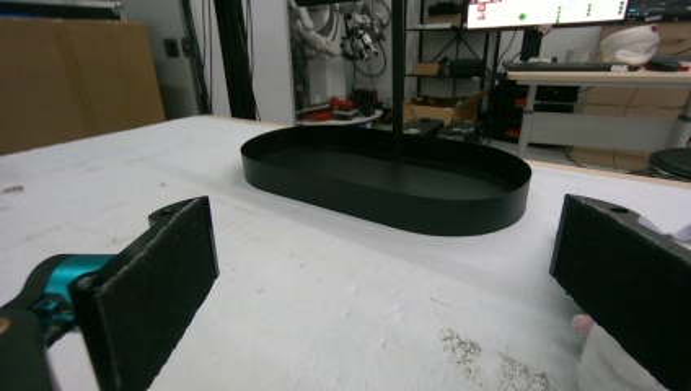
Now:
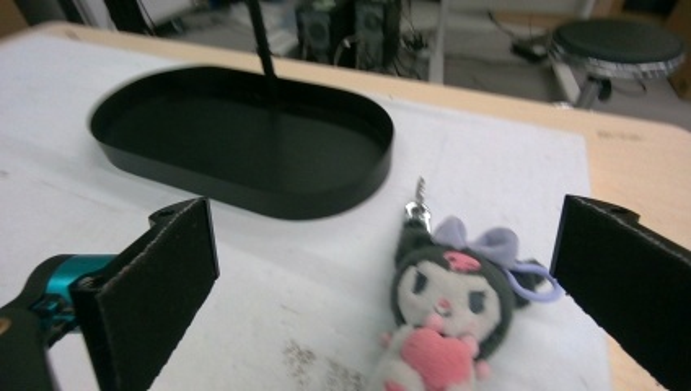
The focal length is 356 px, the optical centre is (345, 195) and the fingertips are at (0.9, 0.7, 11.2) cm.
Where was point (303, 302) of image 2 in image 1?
[456, 298]
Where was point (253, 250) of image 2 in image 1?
[390, 252]
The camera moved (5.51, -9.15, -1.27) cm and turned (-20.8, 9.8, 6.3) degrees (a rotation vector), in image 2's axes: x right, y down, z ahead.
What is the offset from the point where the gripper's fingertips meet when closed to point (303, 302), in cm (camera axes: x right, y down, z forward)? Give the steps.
Same point in image 1: (456, 298)
Lens distortion: small
Without the rotation = (456, 298) rotated by (20.8, -9.8, -6.3) degrees = (392, 156)
Shift in y = 156 - 302 = -146 px
Pixels from centre = 156 - 195 = -39 px
Depth = (focal length * move down - pixels from centre * move ahead) / shift = (356 * (-9.15) - (-39) * (-1.27)) / (-146) = (-3257.4 - 49.53) / (-146) = -3306.93 / (-146) = 22.7 cm
Right of the camera = (x - centre x) * depth / focal length = (303 - 345) * 22.7 / 356 = -2.7 cm
Down from the camera = (y - centre y) * depth / focal length = (302 - 195) * 22.7 / 356 = 6.8 cm
Offset = (right, down, depth) - fingertips = (-2.7, 6.8, 22.7) - (0.9, 0.7, 11.2) = (-3.6, 6.1, 11.5) cm
Between the fingers? no
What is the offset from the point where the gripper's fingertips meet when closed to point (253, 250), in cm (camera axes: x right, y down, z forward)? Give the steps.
Same point in image 1: (390, 252)
Lens distortion: small
Without the rotation = (390, 252) rotated by (20.8, -9.8, -6.3) degrees = (327, 119)
Shift in y = 119 - 250 = -131 px
Pixels from centre = 119 - 195 = -76 px
Depth = (focal length * move down - pixels from centre * move ahead) / shift = (356 * (-9.15) - (-76) * (-1.27)) / (-131) = (-3257.4 - 96.52) / (-131) = -3353.92 / (-131) = 25.6 cm
Right of the camera = (x - centre x) * depth / focal length = (253 - 345) * 25.6 / 356 = -6.6 cm
Down from the camera = (y - centre y) * depth / focal length = (250 - 195) * 25.6 / 356 = 4.0 cm
Offset = (right, down, depth) - fingertips = (-6.6, 4.0, 25.6) - (0.9, 0.7, 11.2) = (-7.5, 3.3, 14.4) cm
Between the fingers? no
